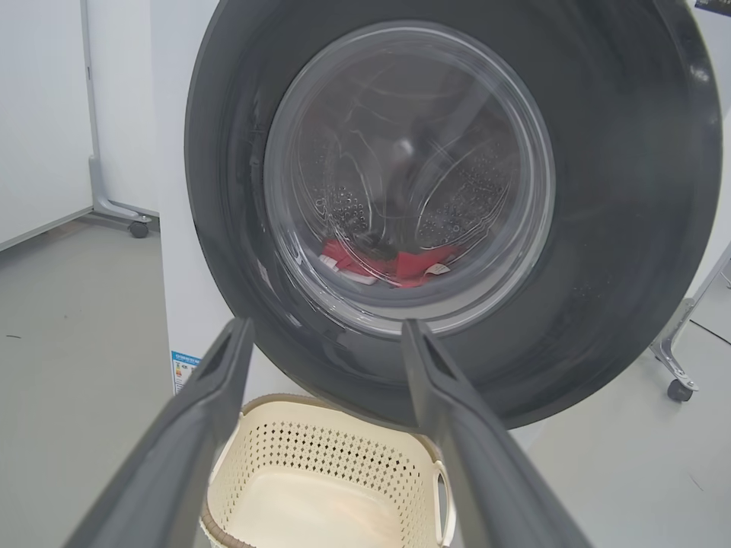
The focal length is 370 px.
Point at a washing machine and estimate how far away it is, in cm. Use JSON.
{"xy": [441, 158], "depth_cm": 40.6}
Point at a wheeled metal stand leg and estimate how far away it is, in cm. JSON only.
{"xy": [681, 389], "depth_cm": 86.7}
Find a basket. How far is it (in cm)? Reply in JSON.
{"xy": [325, 478], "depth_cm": 55.2}
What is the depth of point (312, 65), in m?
0.369
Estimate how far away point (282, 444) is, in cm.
53.4
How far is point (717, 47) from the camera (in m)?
0.289
